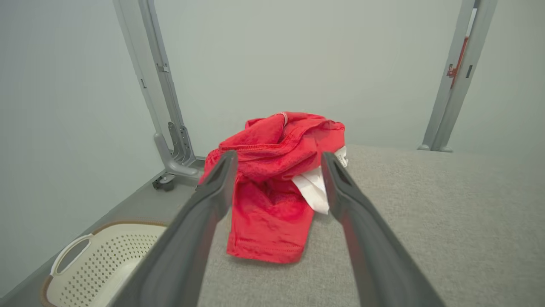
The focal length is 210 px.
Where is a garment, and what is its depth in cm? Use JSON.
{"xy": [281, 144], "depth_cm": 27.9}
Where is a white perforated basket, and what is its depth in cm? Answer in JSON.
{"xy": [107, 269], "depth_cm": 52.3}
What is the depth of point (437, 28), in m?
0.546
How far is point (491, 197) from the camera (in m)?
0.286
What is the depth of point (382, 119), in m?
0.697
